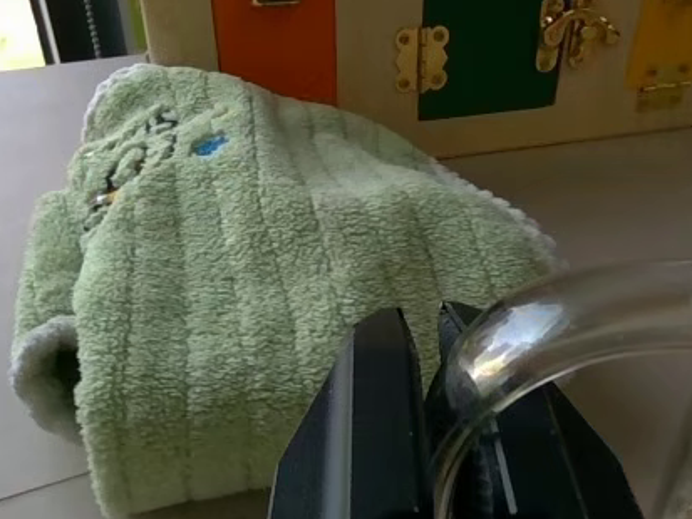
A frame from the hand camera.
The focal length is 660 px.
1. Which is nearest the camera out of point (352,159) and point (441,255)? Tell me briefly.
Point (441,255), by the look of it.
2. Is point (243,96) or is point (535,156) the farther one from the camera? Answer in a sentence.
Point (535,156) is more distant.
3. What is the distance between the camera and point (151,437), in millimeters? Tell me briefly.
Approximately 138 mm.
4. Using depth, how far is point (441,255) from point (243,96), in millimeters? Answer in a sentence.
I get 93 mm.
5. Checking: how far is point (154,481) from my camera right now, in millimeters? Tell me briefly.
About 142 mm from the camera.
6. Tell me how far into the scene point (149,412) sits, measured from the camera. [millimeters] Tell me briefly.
About 138 mm.
